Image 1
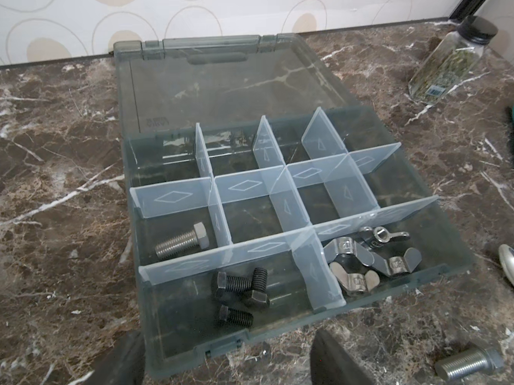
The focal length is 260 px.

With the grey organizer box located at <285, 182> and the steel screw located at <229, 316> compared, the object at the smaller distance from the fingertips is the steel screw.
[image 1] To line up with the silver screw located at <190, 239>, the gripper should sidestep left.
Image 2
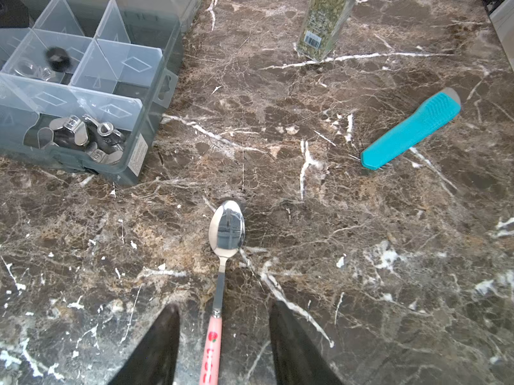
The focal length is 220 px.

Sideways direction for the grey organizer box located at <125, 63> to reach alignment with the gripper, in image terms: right.
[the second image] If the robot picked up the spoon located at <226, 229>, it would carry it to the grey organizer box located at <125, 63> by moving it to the left in the frame.
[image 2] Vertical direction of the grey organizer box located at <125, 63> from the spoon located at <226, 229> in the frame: up
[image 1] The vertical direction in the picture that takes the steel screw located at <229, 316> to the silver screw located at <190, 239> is up.
